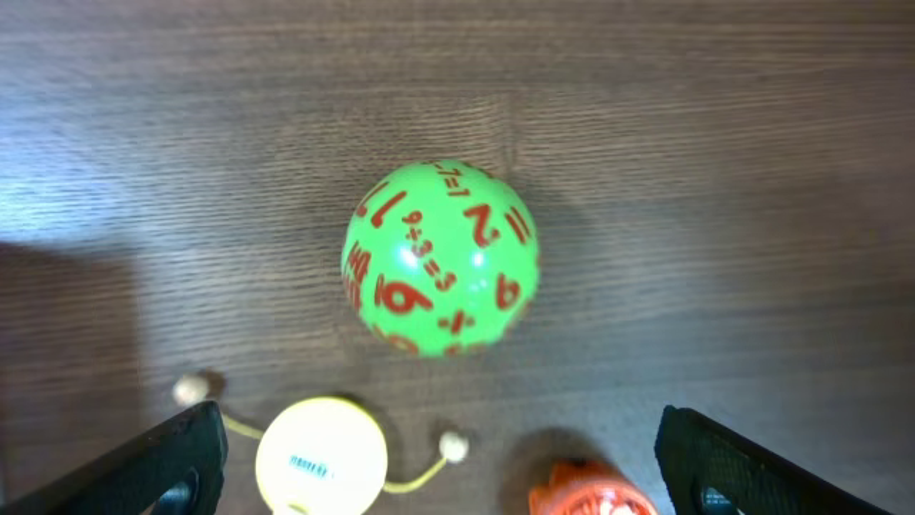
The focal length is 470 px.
Should a gripper that must stay clear of the green ball avoid moving right from the orange toy, as seen by the camera?
(A) no
(B) yes
A
Calling sorted(objects, key=lambda o: o.y) on pixel coordinates with y pointing down, which is first, the green ball or the orange toy?
(A) the orange toy
(B) the green ball
B
If this photo were rotated a full 360 degrees, would the orange toy end up to the right or left of the green ball?
(A) right
(B) left
A
